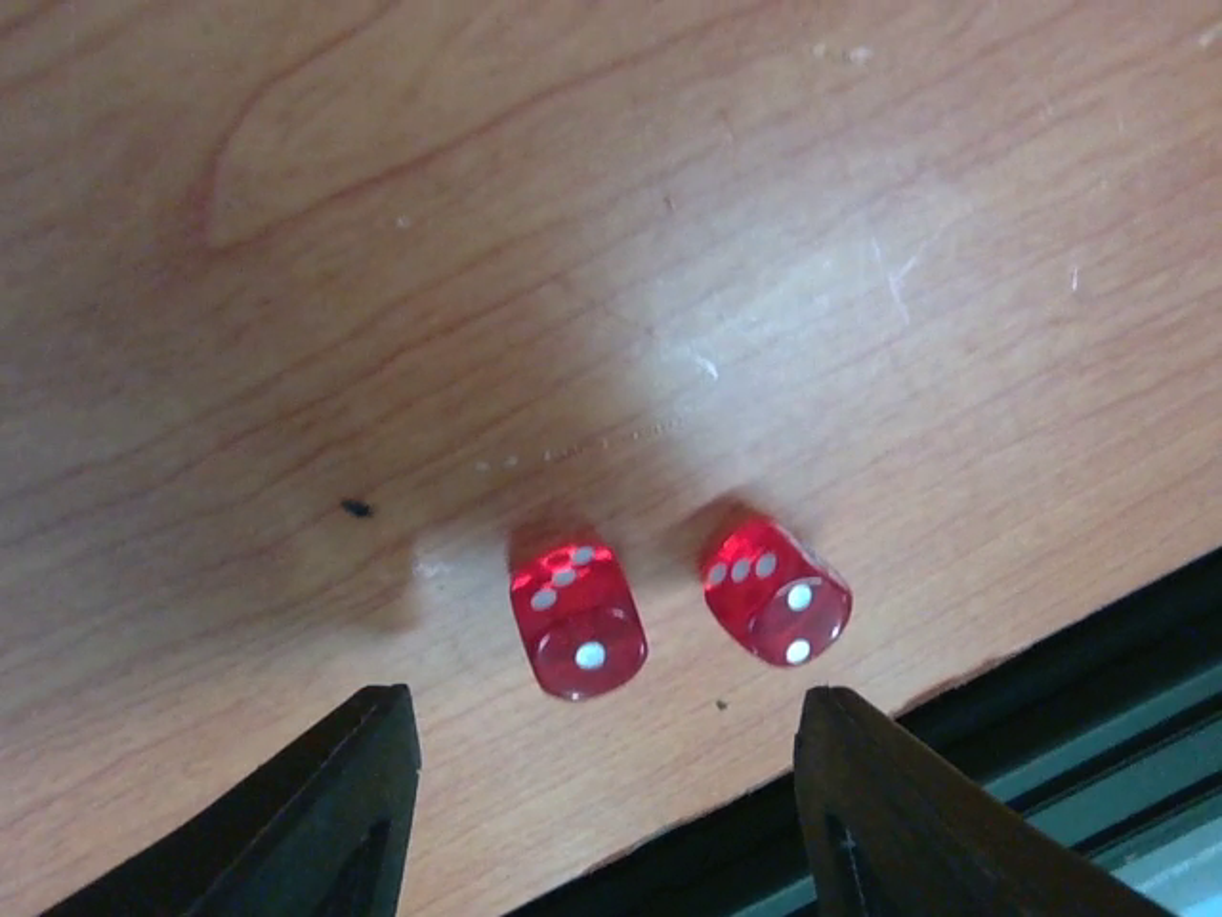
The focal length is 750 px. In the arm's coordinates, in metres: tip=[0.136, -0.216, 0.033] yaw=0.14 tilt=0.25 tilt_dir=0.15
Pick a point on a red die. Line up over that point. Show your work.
Red die: at (783, 602)
Going straight down, the gripper lands at: (596, 693)
Offset right in the image ~ 0.027 m
Offset up in the image ~ 0.010 m
Image right, in the arm's axes = (cos(yaw), sin(yaw)) = (cos(0.14), sin(0.14)) = (0.990, 0.140)
Image up, in the arm's axes = (-sin(yaw), cos(yaw)) = (-0.140, 0.990)
Move = offset right * image right + offset up * image up = 0.027 * (0.990, 0.140) + 0.010 * (-0.140, 0.990) = (0.025, 0.014) m
Target = tip + move = (0.136, -0.216) + (0.025, 0.014) = (0.161, -0.202) m
Distance to move = sqrt(0.025**2 + 0.014**2) = 0.029 m
Already lined up (within 0.02 m)? 0.029 >= 0.02, so no
